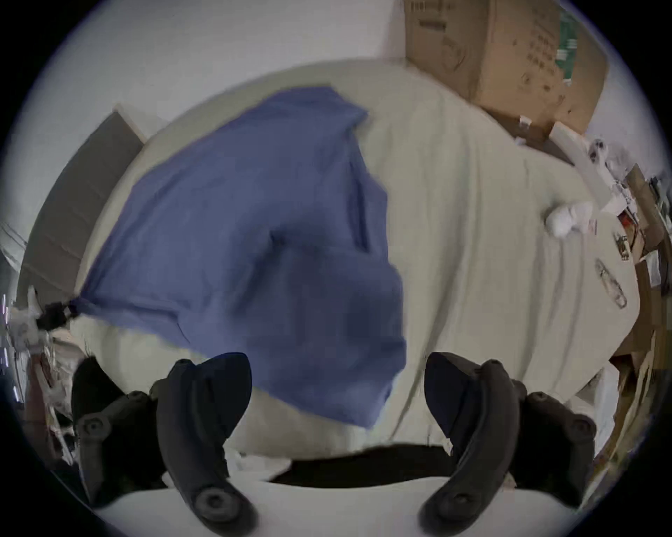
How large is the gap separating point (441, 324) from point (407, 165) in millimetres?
188

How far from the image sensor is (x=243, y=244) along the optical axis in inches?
7.73

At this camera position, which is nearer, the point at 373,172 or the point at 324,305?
the point at 324,305

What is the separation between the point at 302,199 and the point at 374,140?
14.4cm

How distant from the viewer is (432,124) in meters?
0.246

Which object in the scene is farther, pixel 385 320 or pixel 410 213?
pixel 410 213

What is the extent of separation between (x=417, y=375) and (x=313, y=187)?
0.698 feet

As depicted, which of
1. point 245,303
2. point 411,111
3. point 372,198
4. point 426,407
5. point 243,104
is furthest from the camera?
point 243,104

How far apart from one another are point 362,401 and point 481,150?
0.362 meters

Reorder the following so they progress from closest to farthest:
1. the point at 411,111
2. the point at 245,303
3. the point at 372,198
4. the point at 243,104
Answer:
the point at 245,303, the point at 372,198, the point at 411,111, the point at 243,104

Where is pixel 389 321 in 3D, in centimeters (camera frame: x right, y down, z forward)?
(4.3, 4.3, 15.5)

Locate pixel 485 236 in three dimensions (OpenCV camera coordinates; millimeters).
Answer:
(156, -33, 168)

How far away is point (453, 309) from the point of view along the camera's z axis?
149 mm

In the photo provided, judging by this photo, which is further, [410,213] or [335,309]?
[410,213]

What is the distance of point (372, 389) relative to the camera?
5.39 inches

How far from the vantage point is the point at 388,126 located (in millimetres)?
252

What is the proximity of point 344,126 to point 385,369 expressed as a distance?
12.40 inches

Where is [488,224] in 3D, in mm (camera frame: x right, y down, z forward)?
(167, -49, 172)

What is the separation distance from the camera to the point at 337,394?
139 mm

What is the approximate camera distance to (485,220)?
17.4 centimetres

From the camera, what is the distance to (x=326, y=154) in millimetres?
231

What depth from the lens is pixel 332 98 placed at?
29.8cm

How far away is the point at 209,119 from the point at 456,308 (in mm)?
726
